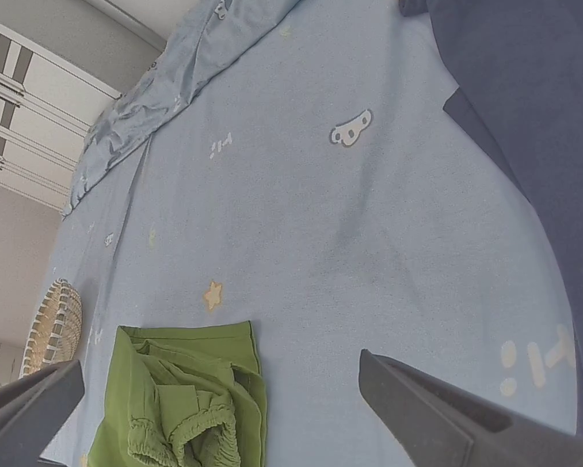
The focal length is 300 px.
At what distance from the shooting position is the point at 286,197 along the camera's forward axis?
0.324 meters

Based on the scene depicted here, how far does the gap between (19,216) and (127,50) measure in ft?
6.093

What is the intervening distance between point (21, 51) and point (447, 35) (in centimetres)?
156.4

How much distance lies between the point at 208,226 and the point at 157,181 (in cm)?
24.7

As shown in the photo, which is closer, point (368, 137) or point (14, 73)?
point (368, 137)

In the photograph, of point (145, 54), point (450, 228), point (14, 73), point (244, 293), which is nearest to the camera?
point (450, 228)

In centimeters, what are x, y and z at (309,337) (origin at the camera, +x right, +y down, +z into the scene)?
(1.7, 8.7, 25.0)

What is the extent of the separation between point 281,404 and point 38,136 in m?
1.939

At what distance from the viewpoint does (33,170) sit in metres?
1.565

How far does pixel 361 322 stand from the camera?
0.755ft

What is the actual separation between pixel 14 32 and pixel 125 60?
0.569 metres

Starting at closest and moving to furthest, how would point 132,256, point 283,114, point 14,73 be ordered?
point 283,114
point 132,256
point 14,73

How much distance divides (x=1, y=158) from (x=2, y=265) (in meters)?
1.323

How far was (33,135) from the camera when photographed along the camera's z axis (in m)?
1.277

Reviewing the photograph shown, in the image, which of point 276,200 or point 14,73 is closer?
point 276,200

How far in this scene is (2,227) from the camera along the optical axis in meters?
1.861

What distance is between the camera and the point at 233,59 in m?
0.537

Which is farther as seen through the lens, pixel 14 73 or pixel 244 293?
pixel 14 73

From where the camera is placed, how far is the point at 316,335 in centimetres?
24.7

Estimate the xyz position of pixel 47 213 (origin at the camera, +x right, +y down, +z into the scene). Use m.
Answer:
(-2.106, -0.154, 2.036)

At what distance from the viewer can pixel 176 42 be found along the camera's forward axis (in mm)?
684

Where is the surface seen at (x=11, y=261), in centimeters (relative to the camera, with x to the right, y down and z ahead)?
(-263.6, 31.2, 204.3)

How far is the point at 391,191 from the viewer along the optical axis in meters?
0.255
